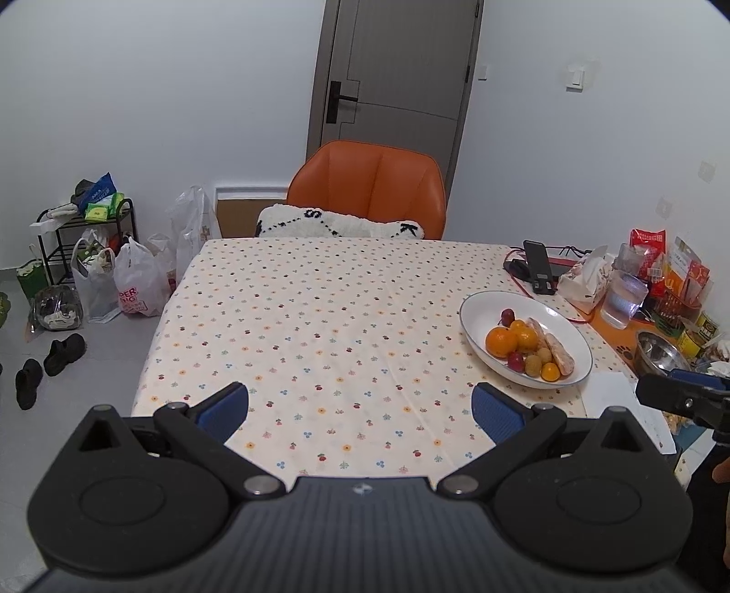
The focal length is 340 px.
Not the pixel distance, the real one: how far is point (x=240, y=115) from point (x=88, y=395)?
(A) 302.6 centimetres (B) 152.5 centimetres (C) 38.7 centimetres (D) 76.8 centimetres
B
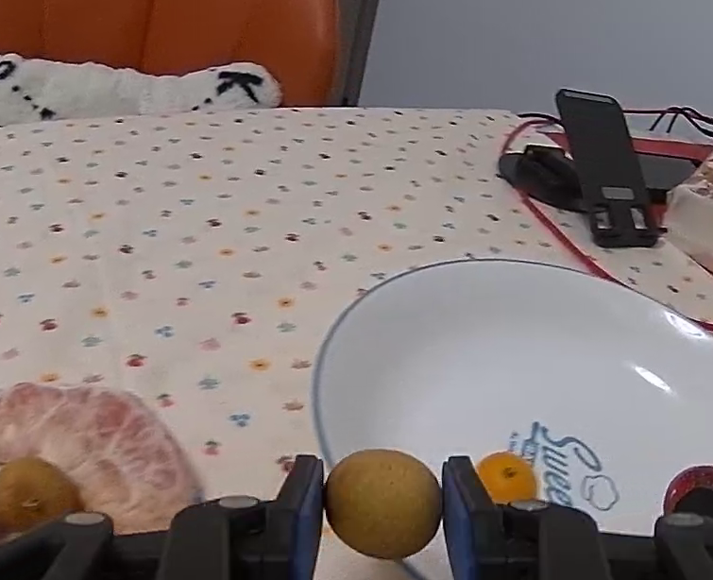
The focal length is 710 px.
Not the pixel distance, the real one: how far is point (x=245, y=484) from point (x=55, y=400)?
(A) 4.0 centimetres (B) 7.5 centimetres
B
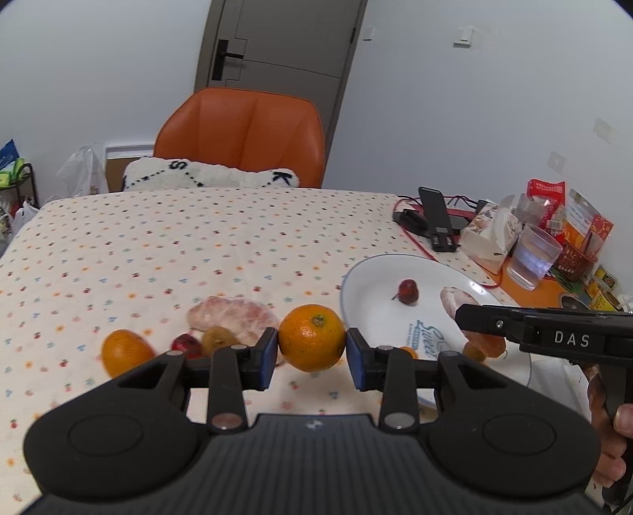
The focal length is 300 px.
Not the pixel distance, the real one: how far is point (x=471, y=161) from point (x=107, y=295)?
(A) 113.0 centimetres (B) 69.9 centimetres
A
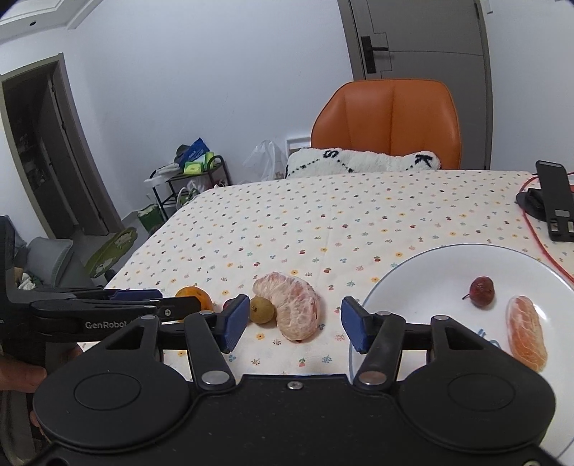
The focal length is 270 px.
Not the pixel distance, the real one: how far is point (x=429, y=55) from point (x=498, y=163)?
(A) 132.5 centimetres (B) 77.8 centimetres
B
